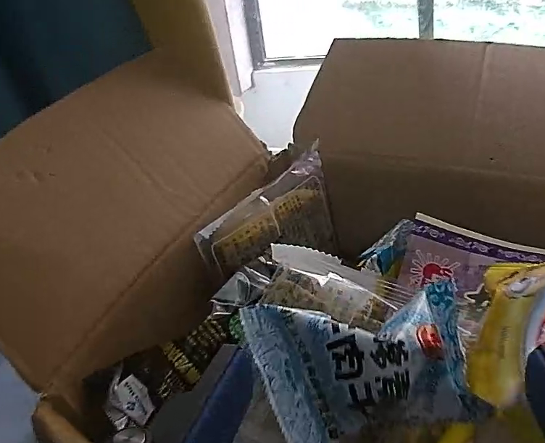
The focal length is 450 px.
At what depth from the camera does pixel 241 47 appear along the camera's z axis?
185.4 cm

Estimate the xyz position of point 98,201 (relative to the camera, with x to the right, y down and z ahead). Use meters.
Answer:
(-0.096, -0.011, 0.232)

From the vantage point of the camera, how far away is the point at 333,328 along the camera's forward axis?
14.3 centimetres

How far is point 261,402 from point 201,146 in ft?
0.56

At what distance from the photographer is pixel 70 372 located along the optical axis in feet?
0.61

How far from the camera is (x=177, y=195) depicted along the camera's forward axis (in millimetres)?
261

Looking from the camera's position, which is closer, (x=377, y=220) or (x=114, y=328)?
(x=114, y=328)

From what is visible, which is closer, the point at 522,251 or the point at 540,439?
the point at 540,439

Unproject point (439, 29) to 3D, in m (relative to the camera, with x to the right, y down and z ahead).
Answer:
(0.604, -0.747, 1.517)

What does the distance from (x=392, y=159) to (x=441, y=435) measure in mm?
183

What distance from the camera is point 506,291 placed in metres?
0.15

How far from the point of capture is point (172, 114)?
28.2cm

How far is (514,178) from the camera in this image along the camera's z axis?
234 millimetres

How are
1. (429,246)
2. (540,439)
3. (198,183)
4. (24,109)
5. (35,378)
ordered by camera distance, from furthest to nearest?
1. (24,109)
2. (198,183)
3. (429,246)
4. (35,378)
5. (540,439)

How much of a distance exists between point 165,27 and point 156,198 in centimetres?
11.8

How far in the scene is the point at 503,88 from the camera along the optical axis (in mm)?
259

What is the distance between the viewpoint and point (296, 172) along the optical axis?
0.952ft

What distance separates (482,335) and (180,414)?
0.11 meters

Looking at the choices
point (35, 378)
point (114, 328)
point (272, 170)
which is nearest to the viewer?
point (35, 378)

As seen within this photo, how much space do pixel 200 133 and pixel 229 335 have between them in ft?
0.47

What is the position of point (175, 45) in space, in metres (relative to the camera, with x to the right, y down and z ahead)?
(-0.072, -0.118, 0.286)

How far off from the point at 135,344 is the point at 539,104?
27.9 centimetres

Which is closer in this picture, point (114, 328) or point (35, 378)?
point (35, 378)
